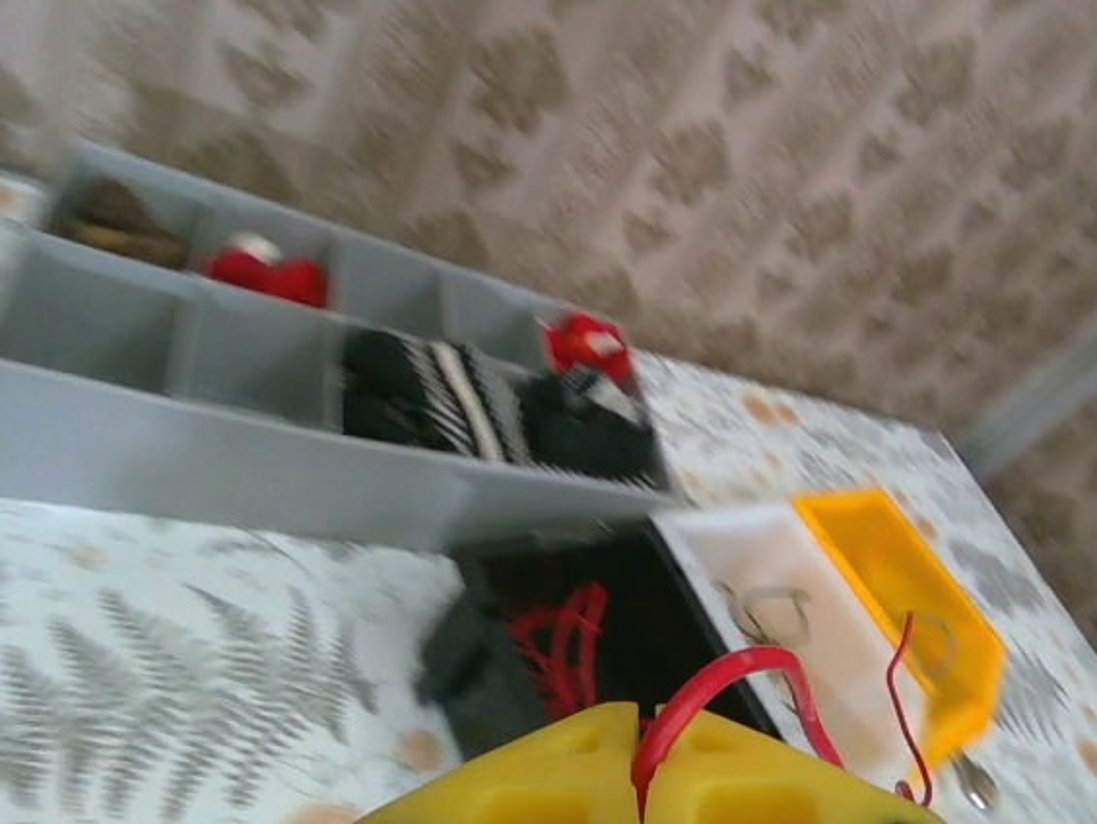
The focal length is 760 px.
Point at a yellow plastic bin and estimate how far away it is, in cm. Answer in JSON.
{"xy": [882, 554], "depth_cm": 55.5}
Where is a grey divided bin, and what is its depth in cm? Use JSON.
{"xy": [191, 438], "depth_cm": 30.2}
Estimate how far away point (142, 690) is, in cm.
29.1
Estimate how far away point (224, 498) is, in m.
0.337
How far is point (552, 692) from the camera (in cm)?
37.5
